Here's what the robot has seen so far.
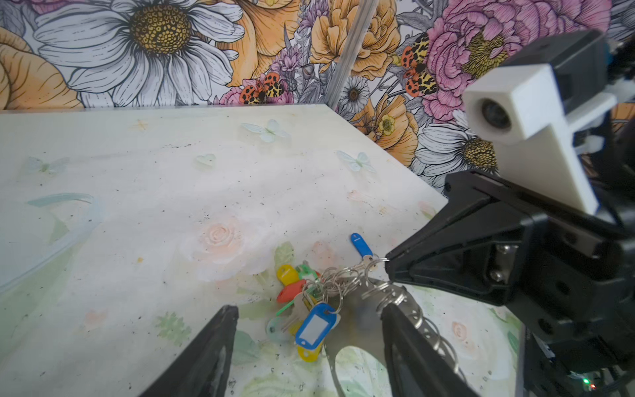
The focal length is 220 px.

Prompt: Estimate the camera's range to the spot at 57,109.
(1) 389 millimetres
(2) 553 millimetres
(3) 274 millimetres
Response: 1

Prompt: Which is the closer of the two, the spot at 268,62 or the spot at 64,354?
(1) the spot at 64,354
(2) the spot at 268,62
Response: 1

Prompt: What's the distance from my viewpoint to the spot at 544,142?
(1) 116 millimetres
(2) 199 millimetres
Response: 1

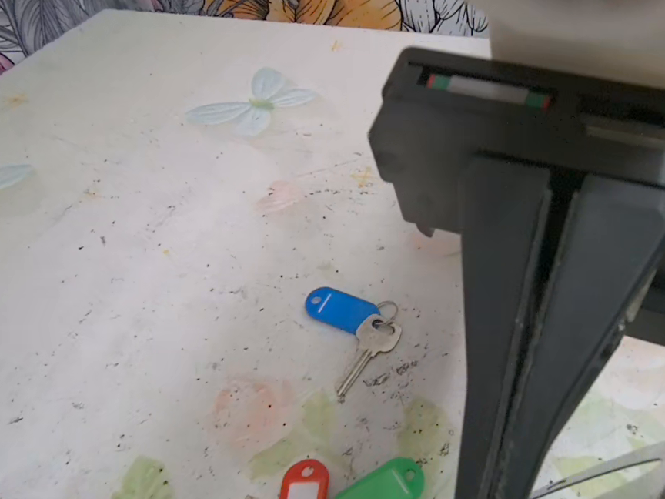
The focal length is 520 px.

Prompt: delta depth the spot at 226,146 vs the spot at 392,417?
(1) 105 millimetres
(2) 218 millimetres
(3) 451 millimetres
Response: 2

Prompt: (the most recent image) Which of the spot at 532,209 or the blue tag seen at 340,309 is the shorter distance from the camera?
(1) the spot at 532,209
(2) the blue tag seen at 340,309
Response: 1

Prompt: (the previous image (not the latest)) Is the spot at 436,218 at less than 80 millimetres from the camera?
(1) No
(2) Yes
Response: 1

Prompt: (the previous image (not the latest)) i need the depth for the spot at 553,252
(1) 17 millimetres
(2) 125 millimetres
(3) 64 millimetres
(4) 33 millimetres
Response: 2

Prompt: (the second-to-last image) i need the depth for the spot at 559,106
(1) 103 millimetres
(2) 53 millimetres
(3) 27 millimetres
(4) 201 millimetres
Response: 1

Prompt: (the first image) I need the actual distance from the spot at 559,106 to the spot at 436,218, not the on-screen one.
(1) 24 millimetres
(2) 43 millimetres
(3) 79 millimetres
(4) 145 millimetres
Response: 3

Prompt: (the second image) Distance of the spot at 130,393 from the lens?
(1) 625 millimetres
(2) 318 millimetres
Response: 2

